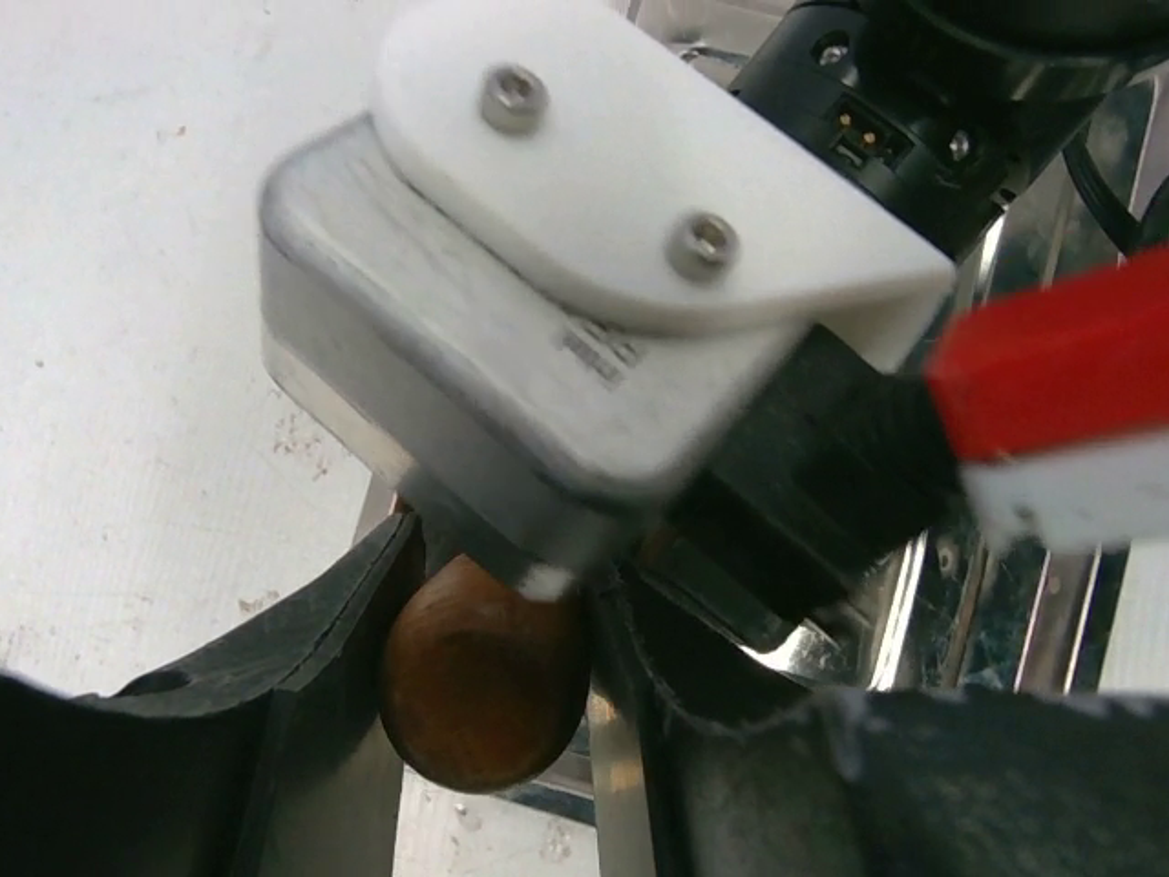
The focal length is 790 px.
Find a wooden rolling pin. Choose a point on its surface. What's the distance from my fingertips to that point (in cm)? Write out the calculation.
Where the fingertips would meet: at (501, 538), depth ≈ 14.9 cm
Wooden rolling pin: at (486, 647), depth ≈ 9.9 cm
Ahead = object depth − fingertip depth = 9.9 − 14.9 = -5.0 cm
Right of the fingertips ≈ 0.0 cm
Down from the fingertips ≈ 0.8 cm
Total distance = √(ahead² + right² + down²) = √((-5.0)² + 0.0² + 0.8²) = 5.1 cm
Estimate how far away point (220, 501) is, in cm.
29.3
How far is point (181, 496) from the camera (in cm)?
29.4
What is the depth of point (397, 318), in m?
0.062
